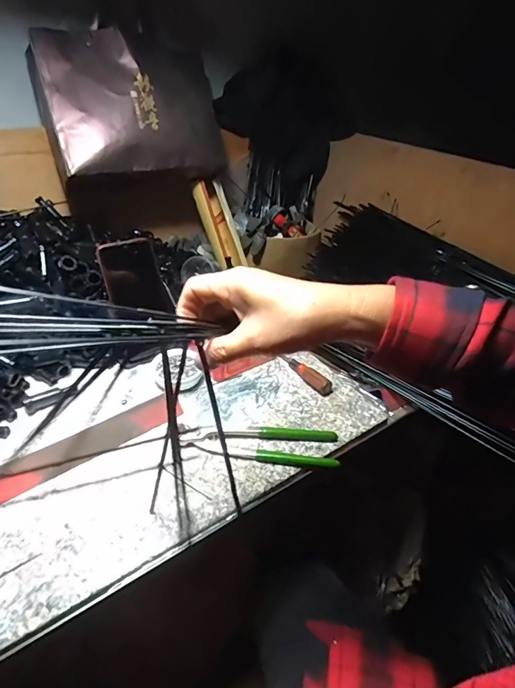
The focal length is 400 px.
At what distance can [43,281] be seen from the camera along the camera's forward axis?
567 mm

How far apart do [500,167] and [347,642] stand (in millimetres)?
691

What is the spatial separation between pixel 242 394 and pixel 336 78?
2.045ft

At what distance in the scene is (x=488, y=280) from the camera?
0.64m

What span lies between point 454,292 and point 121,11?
713 mm

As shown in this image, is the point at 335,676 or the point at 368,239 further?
the point at 368,239

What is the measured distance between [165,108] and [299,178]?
41.4 centimetres

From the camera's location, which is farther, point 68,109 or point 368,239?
point 368,239

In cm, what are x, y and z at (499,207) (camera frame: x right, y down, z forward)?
(38.7, -21.9, 63.4)

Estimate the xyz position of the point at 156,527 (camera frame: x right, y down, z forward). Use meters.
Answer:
(-0.103, 0.187, 0.404)

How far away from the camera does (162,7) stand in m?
0.91

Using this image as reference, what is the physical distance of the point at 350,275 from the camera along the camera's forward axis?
752 millimetres

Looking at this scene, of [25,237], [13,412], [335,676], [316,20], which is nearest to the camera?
[335,676]

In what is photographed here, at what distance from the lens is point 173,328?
28.9 centimetres

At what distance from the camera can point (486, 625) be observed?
962 millimetres

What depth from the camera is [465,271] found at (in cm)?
65.3

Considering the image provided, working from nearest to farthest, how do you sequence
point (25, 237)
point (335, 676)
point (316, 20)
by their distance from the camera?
1. point (335, 676)
2. point (25, 237)
3. point (316, 20)

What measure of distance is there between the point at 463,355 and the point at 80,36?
718mm

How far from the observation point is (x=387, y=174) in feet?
2.51

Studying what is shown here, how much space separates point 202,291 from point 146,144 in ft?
1.55

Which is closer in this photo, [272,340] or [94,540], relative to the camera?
[272,340]

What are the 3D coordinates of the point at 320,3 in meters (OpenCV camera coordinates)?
(0.104, -0.564, 0.657)

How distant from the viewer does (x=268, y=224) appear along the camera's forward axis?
0.84 metres
